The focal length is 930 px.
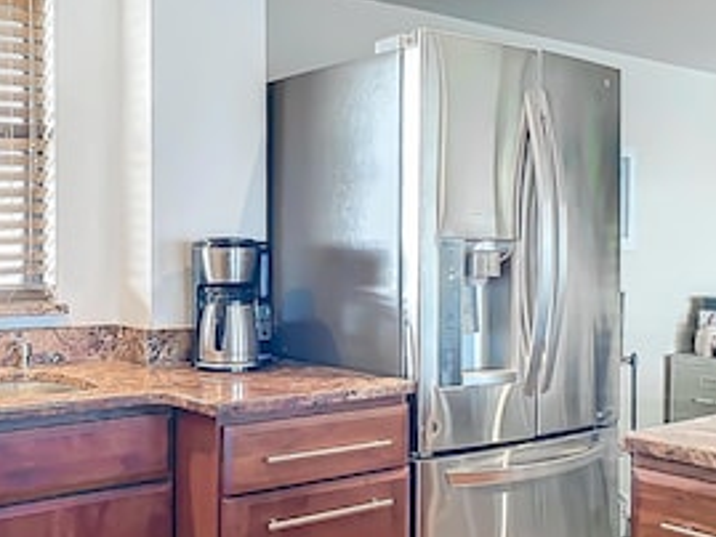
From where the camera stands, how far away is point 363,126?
2.58 meters

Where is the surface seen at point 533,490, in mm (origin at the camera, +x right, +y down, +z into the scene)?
(490, 628, 2691)

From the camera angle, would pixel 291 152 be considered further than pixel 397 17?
No

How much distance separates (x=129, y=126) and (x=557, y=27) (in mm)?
2070

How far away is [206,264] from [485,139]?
0.85m

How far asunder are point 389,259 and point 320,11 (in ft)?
4.10

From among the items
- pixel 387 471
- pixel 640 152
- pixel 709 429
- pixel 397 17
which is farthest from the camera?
pixel 640 152

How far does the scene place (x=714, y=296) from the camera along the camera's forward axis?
4.88 meters

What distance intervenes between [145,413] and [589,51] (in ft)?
9.87

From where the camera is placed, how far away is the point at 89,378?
7.95 feet

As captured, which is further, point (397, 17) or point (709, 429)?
point (397, 17)

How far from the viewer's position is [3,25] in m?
2.59

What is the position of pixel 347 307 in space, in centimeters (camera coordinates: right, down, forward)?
(-4, 11, 263)

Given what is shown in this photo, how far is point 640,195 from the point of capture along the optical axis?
4.55 metres

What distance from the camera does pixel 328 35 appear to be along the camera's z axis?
3369 mm

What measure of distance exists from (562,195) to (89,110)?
142 cm

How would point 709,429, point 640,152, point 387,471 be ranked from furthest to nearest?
1. point 640,152
2. point 387,471
3. point 709,429

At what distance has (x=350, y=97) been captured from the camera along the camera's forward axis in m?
2.62

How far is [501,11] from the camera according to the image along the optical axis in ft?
12.1

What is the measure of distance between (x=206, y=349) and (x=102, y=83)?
867 mm

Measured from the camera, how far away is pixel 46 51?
105 inches

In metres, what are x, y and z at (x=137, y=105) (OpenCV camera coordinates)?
(-0.65, -0.48, 2.68)

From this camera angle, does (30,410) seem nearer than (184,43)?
Yes
